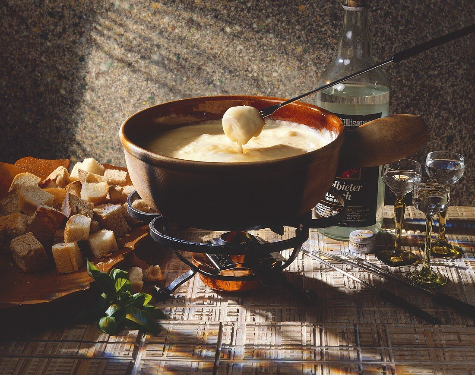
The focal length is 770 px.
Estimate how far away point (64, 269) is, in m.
0.770
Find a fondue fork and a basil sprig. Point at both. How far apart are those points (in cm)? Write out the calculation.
Fondue fork: at (380, 292), depth ≈ 76.7 cm
Basil sprig: at (123, 304), depth ≈ 72.6 cm
Gap across the image ≈ 25.2 cm
Depth gap = 76.7 − 72.6 = 4.1 cm
Total distance = √(gap across the image² + depth gap²) = √(25.2² + 4.1²) = 25.5 cm
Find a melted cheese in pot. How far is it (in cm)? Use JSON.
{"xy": [227, 150], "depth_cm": 70.5}
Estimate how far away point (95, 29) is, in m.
0.993
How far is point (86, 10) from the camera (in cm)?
98.6
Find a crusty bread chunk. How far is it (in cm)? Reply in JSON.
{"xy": [28, 253], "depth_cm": 76.3}
